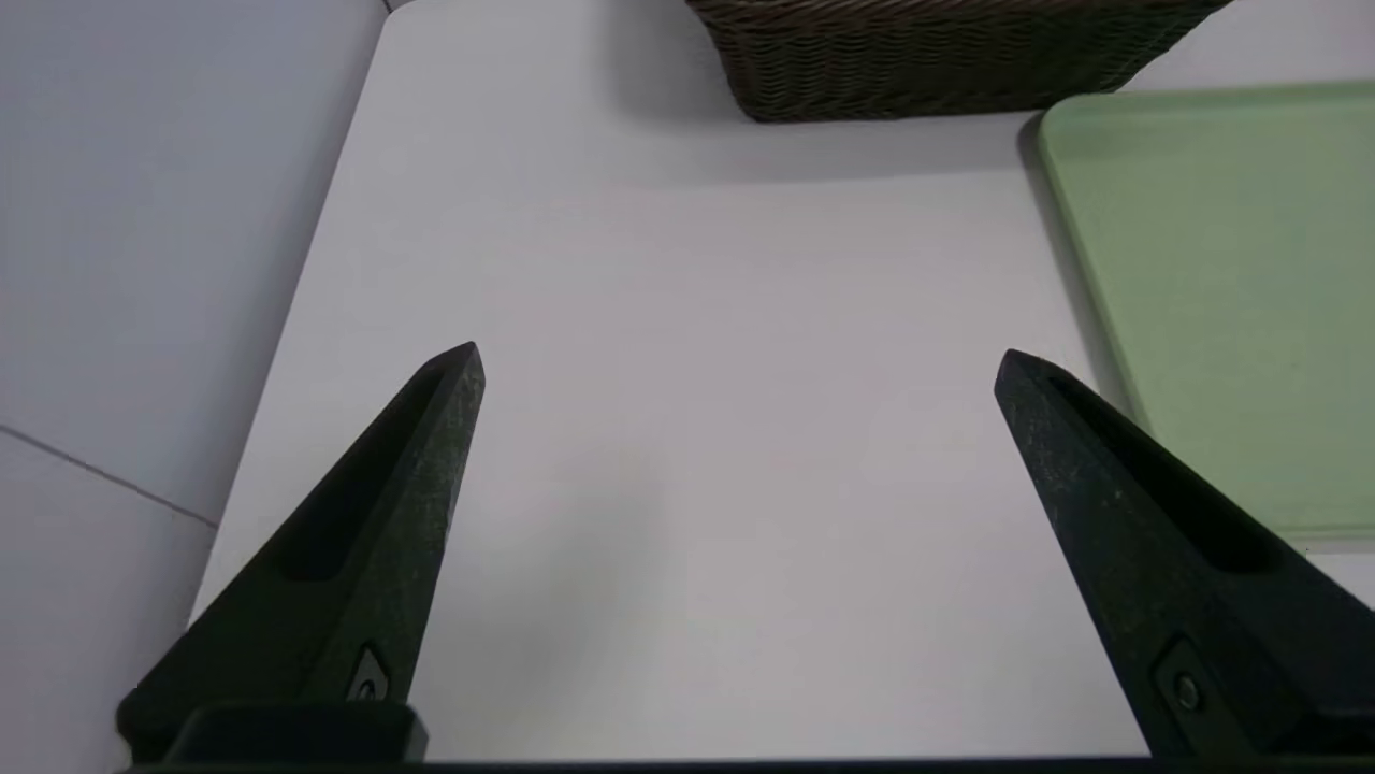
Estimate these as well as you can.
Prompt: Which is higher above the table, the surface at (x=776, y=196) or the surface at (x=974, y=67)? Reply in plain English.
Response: It's the surface at (x=974, y=67).

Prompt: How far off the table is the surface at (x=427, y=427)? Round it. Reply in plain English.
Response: It's 21 cm up.

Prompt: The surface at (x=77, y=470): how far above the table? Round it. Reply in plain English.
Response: It's 6 cm up.

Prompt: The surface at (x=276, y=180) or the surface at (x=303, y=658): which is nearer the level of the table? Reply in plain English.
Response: It's the surface at (x=276, y=180).

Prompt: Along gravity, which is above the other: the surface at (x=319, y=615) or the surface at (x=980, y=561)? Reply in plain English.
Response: It's the surface at (x=319, y=615).

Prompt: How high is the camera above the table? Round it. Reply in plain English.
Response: It's 29 cm up.

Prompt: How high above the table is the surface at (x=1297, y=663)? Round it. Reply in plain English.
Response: Its height is 22 cm.

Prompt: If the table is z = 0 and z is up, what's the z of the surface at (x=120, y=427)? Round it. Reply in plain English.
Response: It's 5 cm up.

